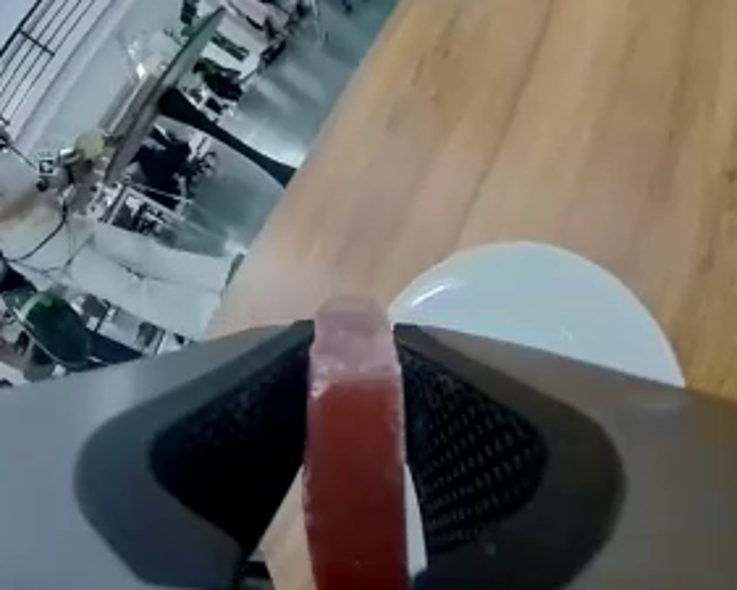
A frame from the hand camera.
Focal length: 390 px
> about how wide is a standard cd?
a standard cd is about 12 centimetres across.
> How far back from the lens is the point at (352, 452)?
I'd estimate 0.093 m.
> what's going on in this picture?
a gripper is holding a reddish object with a pale pink tip over a wooden surface with a white plate, and a cluttered room is visible in the background.
> Now determine: the point at (9, 98) or the point at (499, 108), which is farther from the camera?
The point at (9, 98), I'd say.
> Determine whether the plate near (544, 302) or the point at (413, 32) is closer to the camera.
It looks like the plate near (544, 302) is nearer.
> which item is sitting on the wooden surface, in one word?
plate
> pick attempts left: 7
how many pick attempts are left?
there are 7 pick attempts left.
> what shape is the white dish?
round
